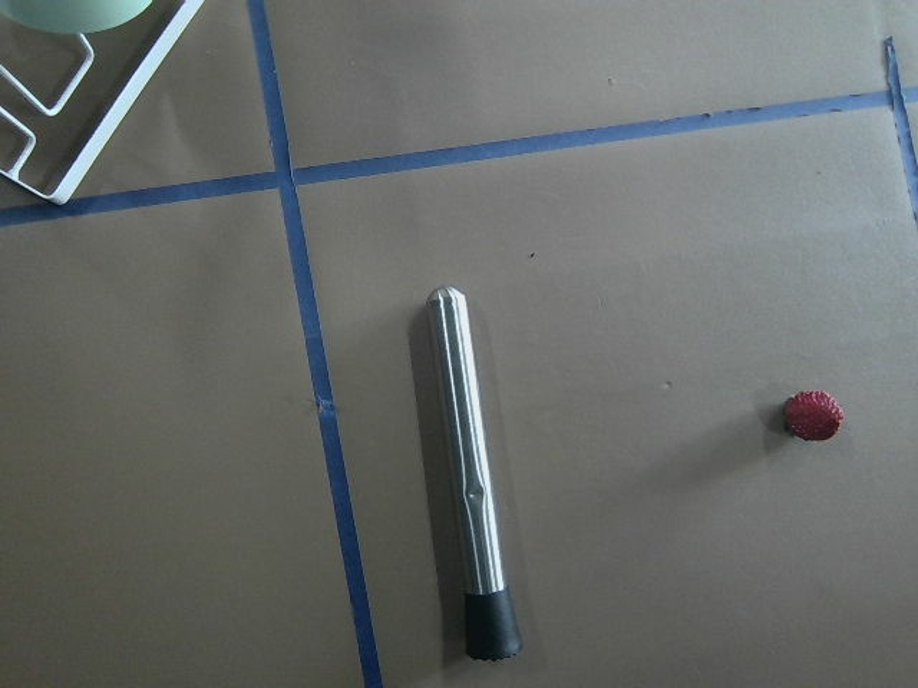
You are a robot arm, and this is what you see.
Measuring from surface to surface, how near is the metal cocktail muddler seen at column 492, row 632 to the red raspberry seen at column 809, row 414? 18.4cm
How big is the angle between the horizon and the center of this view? 82°
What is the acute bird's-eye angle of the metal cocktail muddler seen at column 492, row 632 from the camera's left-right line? 84°
